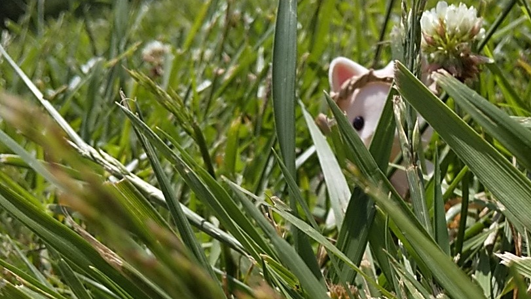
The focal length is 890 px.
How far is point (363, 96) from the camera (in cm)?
25.7
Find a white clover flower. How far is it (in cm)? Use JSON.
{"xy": [453, 39], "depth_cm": 23.5}
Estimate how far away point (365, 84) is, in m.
0.258
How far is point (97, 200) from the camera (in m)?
0.116
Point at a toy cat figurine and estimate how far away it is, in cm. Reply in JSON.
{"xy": [364, 101], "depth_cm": 25.7}
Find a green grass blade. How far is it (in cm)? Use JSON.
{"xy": [524, 198], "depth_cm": 16.2}
